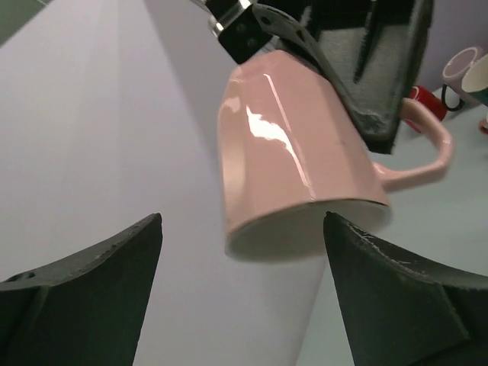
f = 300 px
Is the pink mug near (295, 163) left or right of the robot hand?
right
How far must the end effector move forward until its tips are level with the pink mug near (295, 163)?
0.4 in
